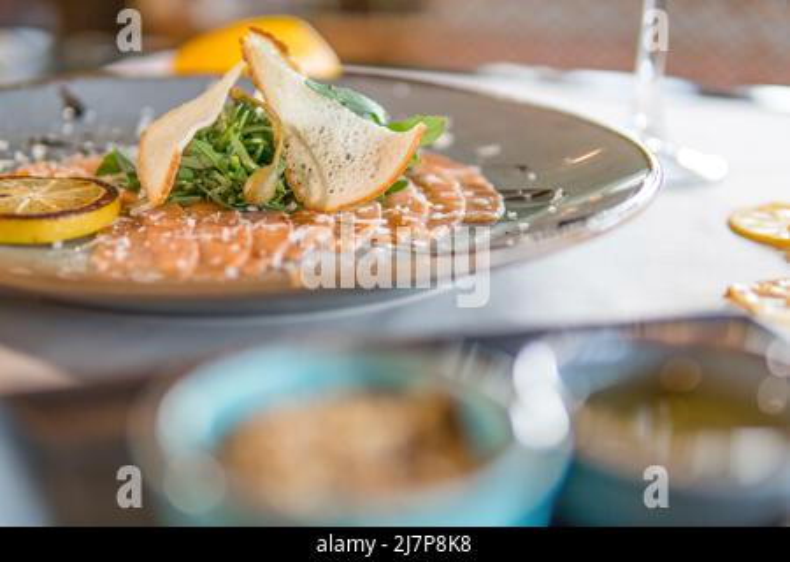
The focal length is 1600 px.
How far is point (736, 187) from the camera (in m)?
0.60
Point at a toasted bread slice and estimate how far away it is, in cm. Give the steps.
Location: (325, 136)
Endpoints: (243, 39), (380, 194)
Span in the image = √((380 - 243)² + (194 - 39)²) = 207 px
True span ≈ 6.9 cm
Distance from the camera = focal length × true span / span in the image = 1600 × 6.9 / 207 = 53.3 cm
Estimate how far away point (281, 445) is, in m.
0.37
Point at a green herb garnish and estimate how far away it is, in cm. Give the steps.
Location: (251, 150)
Endpoints: (97, 174), (445, 118)
Span in the image = √((445 - 97)² + (174 - 118)²) = 352 px
True span ≈ 12.0 cm
Distance from the camera = focal length × true span / span in the image = 1600 × 12.0 / 352 = 54.5 cm
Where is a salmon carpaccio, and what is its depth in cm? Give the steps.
Location: (281, 232)
Endpoints: (92, 246), (502, 204)
Span in the image = √((502 - 92)² + (246 - 204)²) = 412 px
True span ≈ 12.9 cm
Distance from the camera = focal length × true span / span in the image = 1600 × 12.9 / 412 = 50.1 cm
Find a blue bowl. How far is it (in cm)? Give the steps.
Location: (334, 376)
Endpoints: (151, 422), (566, 468)
Span in the image = √((566 - 151)² + (468 - 422)²) = 418 px
True span ≈ 9.6 cm
Distance from the camera = focal length × true span / span in the image = 1600 × 9.6 / 418 = 36.7 cm
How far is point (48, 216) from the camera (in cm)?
48.1
